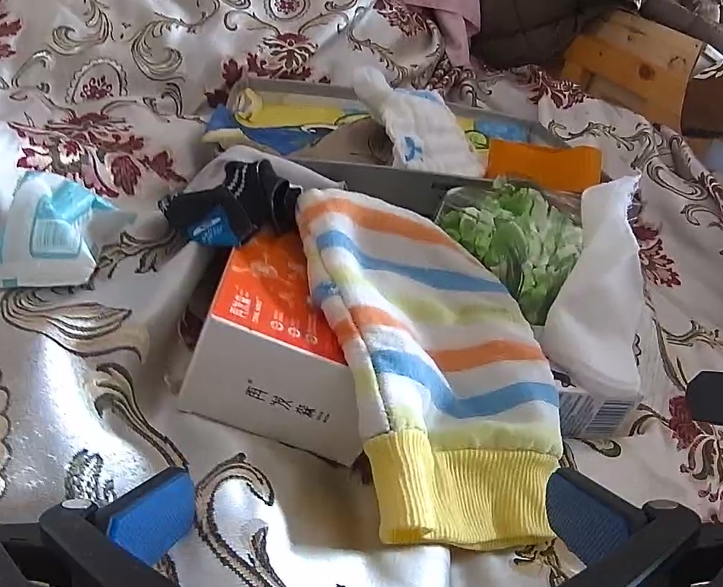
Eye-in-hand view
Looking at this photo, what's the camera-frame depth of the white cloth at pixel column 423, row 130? ~407mm.
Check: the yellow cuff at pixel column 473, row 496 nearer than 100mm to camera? No.
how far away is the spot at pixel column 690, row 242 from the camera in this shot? ~461mm.
